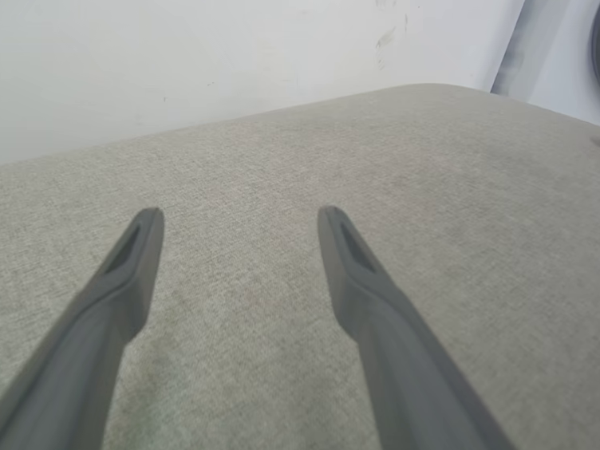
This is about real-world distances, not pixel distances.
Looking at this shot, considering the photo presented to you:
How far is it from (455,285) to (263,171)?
0.139 metres

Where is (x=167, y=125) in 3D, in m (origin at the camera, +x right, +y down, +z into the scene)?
(-0.182, -0.138, 0.514)

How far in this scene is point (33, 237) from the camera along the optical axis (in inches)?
7.18

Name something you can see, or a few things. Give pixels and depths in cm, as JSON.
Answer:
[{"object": "white wall", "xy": [66, 36], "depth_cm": 38.1}]

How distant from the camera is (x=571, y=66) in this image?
909mm

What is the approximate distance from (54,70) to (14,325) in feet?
1.194

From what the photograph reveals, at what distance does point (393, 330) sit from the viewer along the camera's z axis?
0.240 feet

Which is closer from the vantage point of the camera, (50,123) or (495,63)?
(50,123)

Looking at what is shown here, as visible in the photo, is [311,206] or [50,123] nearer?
[311,206]

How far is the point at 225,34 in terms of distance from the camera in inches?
19.78

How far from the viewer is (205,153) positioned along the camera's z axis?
0.284m

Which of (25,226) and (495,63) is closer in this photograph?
(25,226)

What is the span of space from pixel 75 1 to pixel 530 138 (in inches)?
19.00

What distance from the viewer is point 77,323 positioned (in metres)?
0.067

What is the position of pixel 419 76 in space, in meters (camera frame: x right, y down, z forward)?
(0.251, -0.316, 0.827)

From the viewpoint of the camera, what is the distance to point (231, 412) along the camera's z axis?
130mm

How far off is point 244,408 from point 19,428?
0.088m

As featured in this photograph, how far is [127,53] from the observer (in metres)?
0.432
